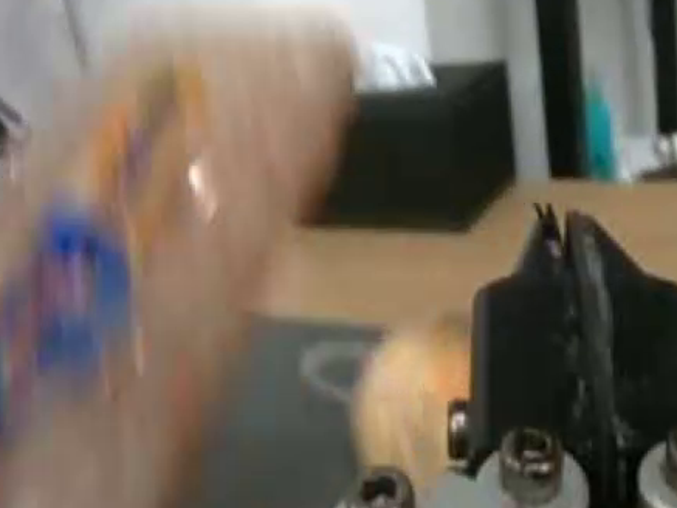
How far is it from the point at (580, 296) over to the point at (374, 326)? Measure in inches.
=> 18.2 inches
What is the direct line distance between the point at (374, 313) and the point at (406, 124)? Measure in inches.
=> 5.7 inches
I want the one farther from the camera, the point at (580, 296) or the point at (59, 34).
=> the point at (59, 34)
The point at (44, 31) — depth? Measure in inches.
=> 41.2 inches
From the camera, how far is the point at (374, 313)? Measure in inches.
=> 23.4 inches
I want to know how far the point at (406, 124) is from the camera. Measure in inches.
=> 26.2 inches
